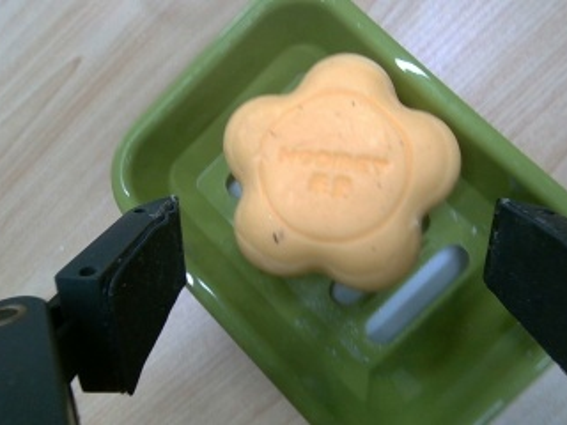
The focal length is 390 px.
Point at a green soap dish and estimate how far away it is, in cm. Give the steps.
Position in the image: (445, 374)
Edges: (181, 78), (527, 385)
Span in the image = √((527 - 181)² + (385 - 78)²) = 463 px
Physical span ≈ 12.6 cm
Depth = focal length · physical span / span in the image = 390 · 12.6 / 463 = 10.6 cm
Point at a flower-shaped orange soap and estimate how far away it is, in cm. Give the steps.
Position in the image: (344, 160)
Edges: (280, 275), (382, 71)
Span in the image = √((382 - 280)² + (275 - 71)²) = 228 px
Physical span ≈ 6.1 cm
Depth = focal length · physical span / span in the image = 390 · 6.1 / 228 = 10.4 cm
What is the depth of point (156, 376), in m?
0.146
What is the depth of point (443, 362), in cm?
11.6
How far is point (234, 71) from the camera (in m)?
0.120
